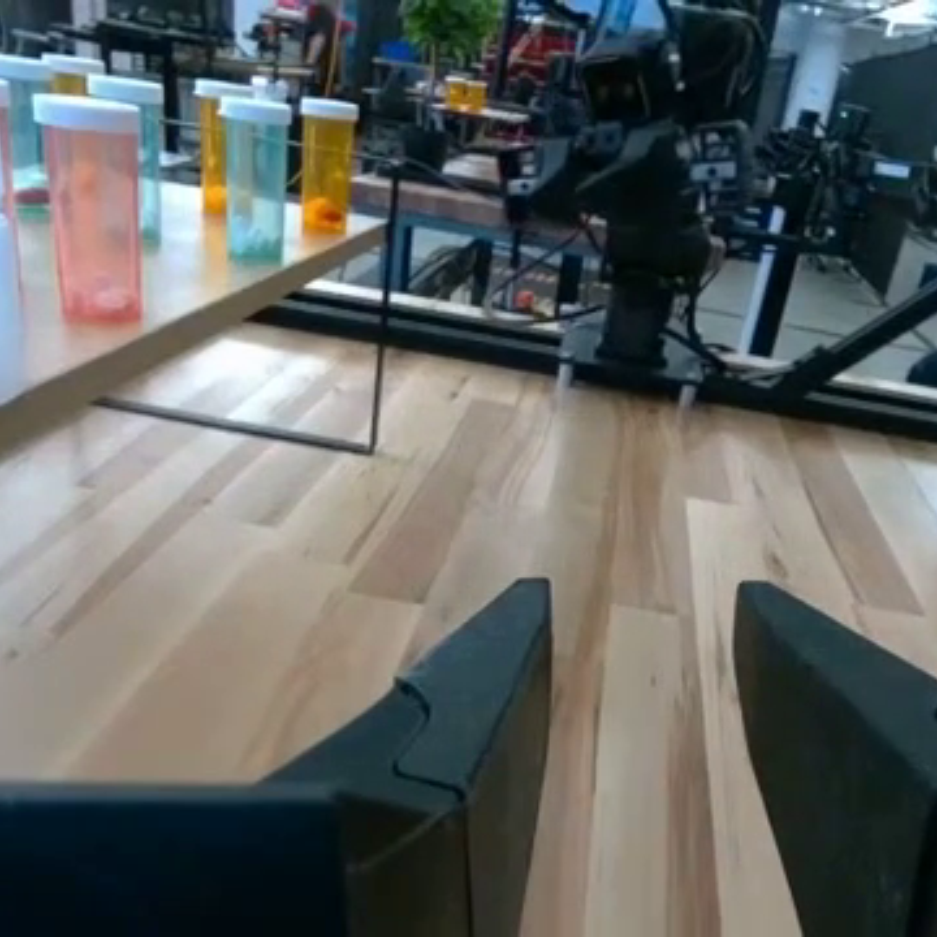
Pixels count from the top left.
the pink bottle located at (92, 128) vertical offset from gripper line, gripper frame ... 67 millimeters up.
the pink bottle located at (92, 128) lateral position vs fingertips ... 145 millimeters left.
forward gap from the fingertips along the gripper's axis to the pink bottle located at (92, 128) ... 152 millimeters.
